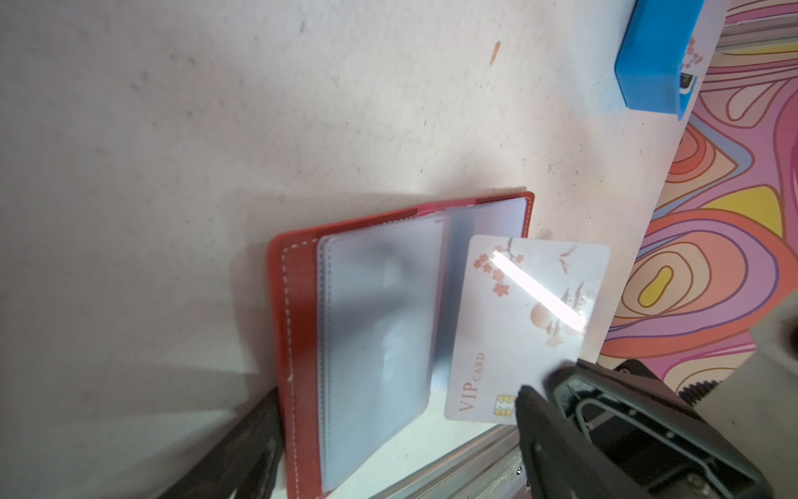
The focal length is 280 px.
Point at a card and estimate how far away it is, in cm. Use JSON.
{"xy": [530, 283], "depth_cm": 11.3}
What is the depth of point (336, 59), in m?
0.077
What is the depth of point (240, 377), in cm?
8.4
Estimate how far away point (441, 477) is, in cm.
20.7
